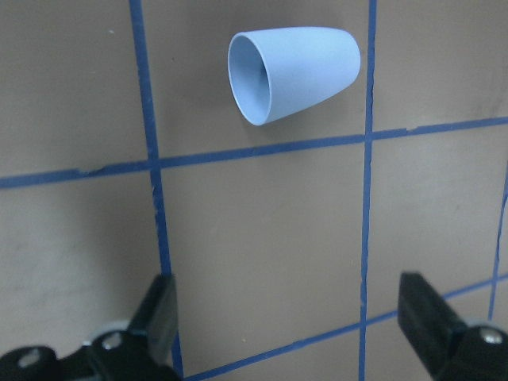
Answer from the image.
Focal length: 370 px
In camera coordinates, the cup has a depth of 0.30 m.
In my own camera frame, to point at the cup I have to go up.
